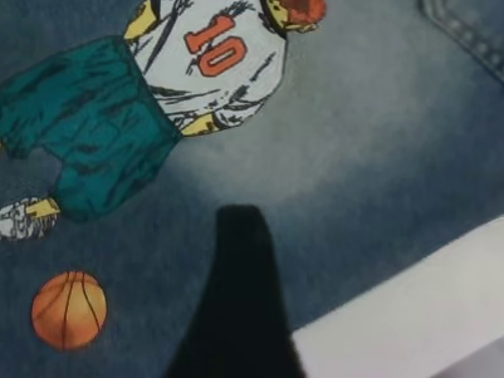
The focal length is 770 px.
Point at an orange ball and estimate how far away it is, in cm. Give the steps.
Position in the image: (68, 309)
Endpoints: (69, 271), (69, 349)
Span in the image = 349 - 271 = 78 px
Actual span ≈ 2.6 cm
Distance from the camera = focal length · actual span / span in the image = 770 · 2.6 / 78 = 25.7 cm
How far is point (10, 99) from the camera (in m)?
0.262
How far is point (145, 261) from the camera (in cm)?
27.0
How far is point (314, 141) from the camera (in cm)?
27.6
